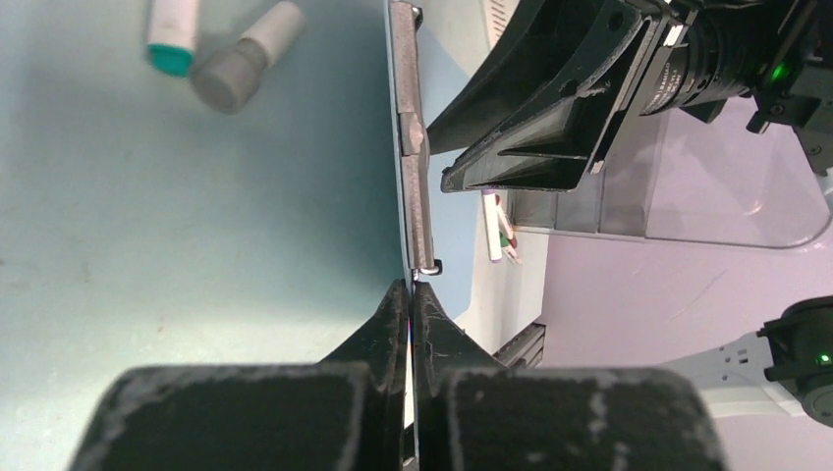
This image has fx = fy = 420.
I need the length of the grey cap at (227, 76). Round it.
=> 0.03 m
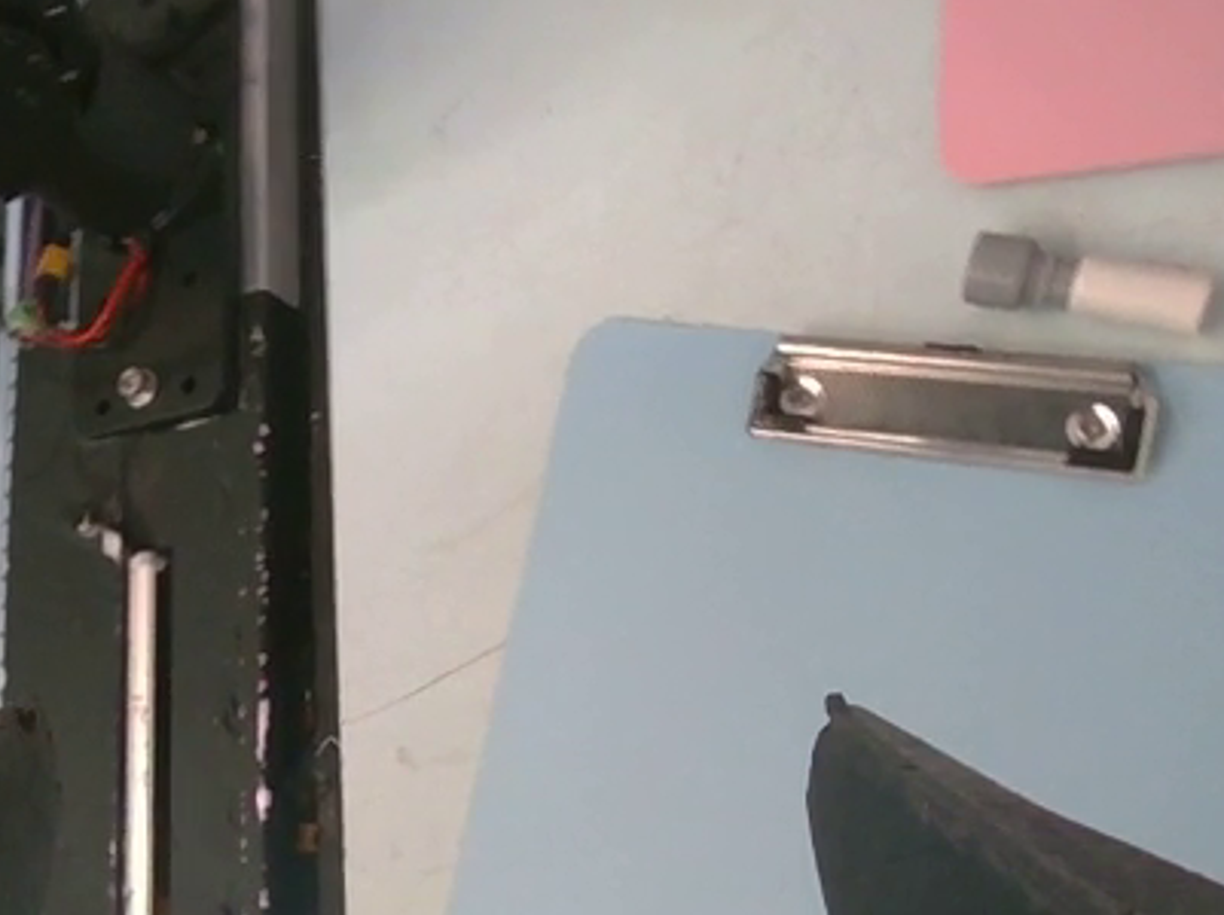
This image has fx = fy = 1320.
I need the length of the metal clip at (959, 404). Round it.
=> 0.10 m
